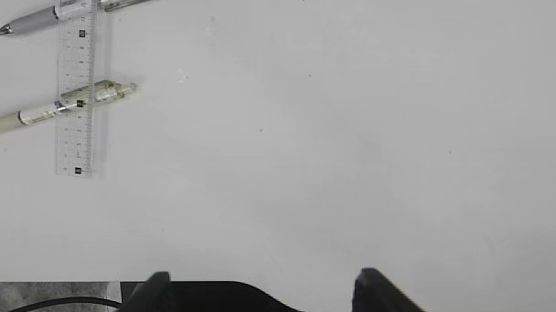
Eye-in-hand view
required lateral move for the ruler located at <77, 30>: Left
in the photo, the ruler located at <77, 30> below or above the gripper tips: Above
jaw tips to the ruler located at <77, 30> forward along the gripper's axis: 0.249 m
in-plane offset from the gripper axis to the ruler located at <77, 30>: 0.128 m left and 0.042 m up
